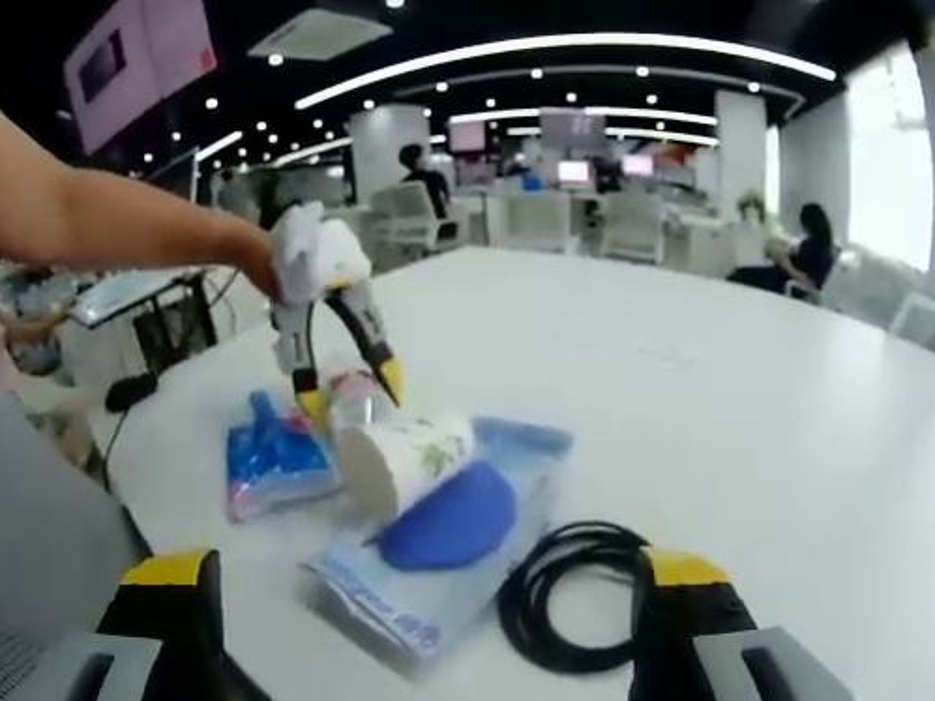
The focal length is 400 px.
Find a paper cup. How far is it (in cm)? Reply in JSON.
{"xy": [396, 460], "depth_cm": 23.9}
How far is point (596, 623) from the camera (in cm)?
19.0
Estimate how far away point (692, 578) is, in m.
0.072
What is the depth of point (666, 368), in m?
0.452
